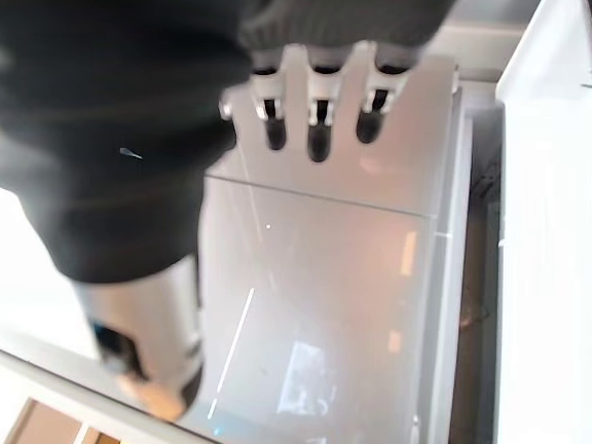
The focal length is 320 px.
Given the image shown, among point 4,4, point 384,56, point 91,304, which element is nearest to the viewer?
point 4,4

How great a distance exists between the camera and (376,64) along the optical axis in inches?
5.87

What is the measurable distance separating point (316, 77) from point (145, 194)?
0.130m

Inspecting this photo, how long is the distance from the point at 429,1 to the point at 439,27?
0.043 ft

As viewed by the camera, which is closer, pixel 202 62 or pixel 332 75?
pixel 202 62

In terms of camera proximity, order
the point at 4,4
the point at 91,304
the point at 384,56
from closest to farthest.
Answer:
the point at 4,4, the point at 91,304, the point at 384,56

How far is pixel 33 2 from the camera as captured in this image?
0.139ft

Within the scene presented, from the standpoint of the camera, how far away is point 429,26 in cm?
8.5

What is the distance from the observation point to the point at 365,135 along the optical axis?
0.189m

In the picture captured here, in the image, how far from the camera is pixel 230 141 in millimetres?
69

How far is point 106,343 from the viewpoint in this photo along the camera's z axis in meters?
0.070

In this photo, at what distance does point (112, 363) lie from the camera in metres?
0.073

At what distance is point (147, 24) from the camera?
0.047m

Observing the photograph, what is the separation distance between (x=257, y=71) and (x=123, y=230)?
9.8 centimetres

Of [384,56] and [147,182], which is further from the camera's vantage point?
[384,56]

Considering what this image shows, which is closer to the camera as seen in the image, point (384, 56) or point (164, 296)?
point (164, 296)

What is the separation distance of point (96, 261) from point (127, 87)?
0.109 ft

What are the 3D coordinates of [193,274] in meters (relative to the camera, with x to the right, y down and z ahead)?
(-0.024, 0.012, 0.074)

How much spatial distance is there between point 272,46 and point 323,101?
3.70 inches

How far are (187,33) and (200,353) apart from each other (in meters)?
0.074

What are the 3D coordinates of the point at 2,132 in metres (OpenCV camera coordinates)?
(-0.046, -0.014, 0.049)

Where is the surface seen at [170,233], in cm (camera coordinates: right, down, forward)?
(-2.6, 0.2, 6.4)

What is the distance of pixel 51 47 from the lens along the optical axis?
0.044 metres
